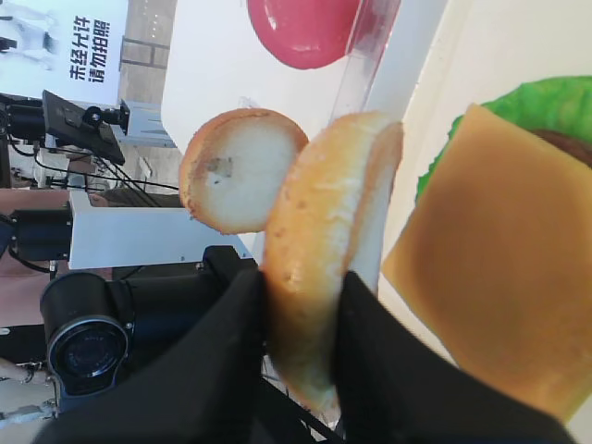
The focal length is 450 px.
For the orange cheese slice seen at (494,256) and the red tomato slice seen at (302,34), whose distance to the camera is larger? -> Depth comparison of the orange cheese slice seen at (494,256) and the red tomato slice seen at (302,34): the farther is the red tomato slice.
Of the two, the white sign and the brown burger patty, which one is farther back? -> Between the white sign and the brown burger patty, the greater distance from the camera belongs to the white sign.
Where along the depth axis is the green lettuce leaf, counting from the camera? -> From where the picture was taken, the green lettuce leaf is about 6.7 inches away.
